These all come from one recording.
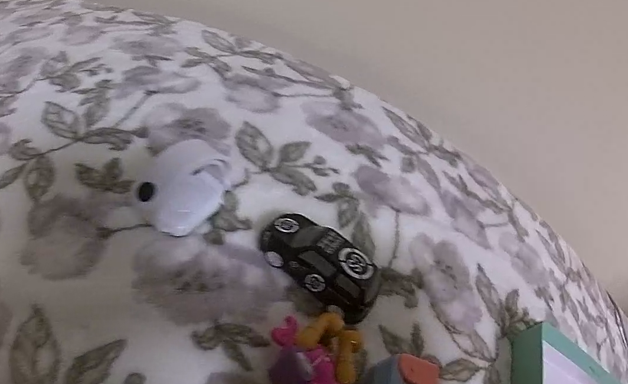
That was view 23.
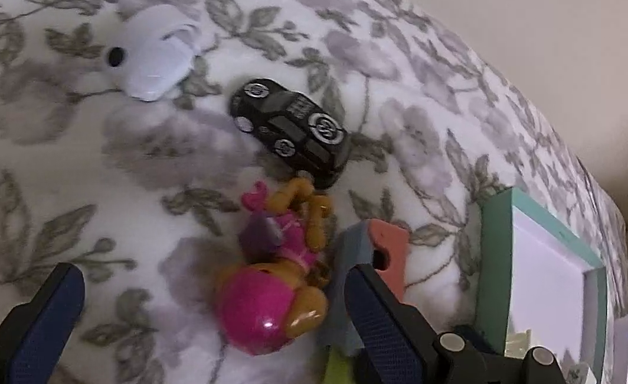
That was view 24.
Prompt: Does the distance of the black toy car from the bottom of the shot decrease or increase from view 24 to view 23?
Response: Decrease

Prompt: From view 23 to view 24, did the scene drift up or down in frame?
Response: Up

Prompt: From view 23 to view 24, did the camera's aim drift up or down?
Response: Down

